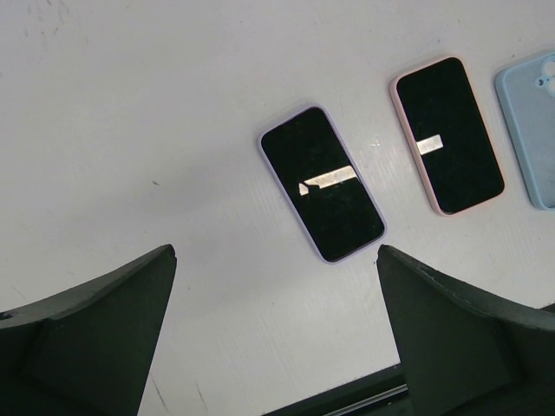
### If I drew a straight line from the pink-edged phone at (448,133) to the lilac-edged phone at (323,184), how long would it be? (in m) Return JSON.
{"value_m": 0.133}

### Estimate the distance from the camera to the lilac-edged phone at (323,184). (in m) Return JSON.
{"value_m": 0.335}

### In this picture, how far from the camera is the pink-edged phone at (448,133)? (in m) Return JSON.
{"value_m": 0.332}

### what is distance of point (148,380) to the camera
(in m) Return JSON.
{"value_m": 0.360}

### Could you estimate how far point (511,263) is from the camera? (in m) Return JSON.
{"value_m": 0.353}

